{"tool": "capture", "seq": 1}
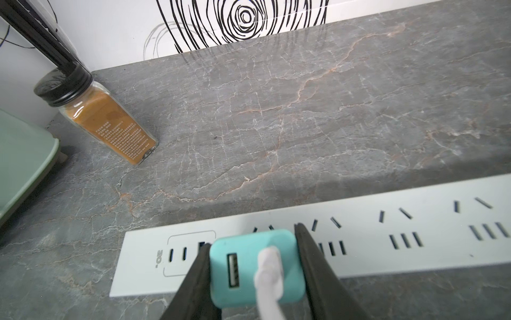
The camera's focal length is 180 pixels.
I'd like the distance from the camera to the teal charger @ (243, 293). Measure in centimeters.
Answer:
6.7cm
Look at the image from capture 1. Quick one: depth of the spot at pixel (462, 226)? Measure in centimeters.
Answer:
11.0cm
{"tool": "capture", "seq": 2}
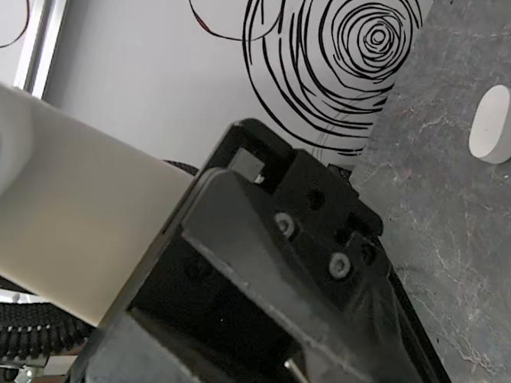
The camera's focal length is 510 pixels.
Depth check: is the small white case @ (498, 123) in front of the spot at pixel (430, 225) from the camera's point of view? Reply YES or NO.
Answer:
YES
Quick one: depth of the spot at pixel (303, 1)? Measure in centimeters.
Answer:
71.3cm
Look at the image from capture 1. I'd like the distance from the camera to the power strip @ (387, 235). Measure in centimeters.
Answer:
11.9cm
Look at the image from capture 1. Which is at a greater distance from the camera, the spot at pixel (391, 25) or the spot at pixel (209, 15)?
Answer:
The spot at pixel (209, 15)
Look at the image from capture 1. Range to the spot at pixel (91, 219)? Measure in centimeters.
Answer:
19.8cm
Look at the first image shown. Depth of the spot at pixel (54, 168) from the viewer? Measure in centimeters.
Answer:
26.0cm
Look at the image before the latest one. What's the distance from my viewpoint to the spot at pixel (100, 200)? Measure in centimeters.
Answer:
21.1cm
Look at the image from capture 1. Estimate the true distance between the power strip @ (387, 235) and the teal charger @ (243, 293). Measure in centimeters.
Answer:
10.6cm
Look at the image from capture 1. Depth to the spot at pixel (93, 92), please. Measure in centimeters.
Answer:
17.7cm
